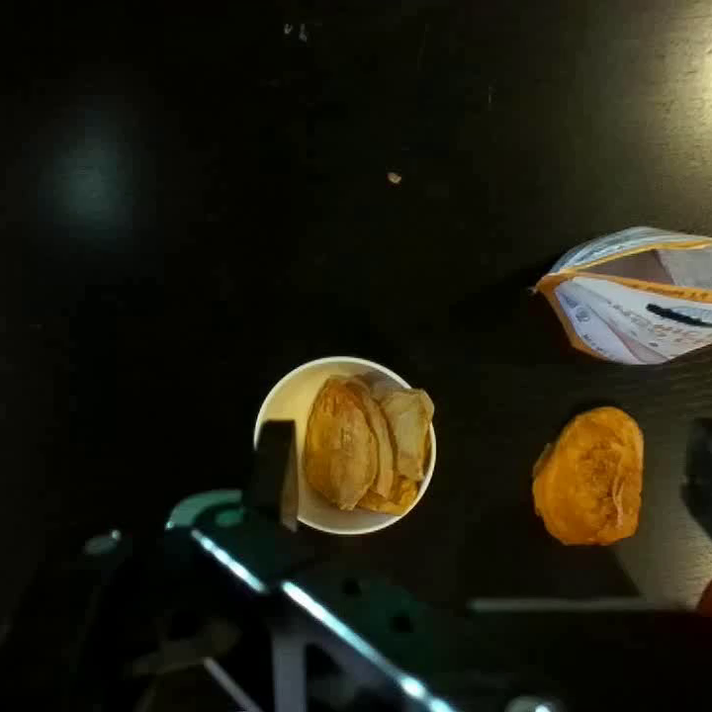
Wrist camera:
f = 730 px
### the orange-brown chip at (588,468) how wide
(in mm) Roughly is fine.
71

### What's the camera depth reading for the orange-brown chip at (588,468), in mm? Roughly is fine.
492

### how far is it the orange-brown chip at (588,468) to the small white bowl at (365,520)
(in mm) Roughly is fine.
156

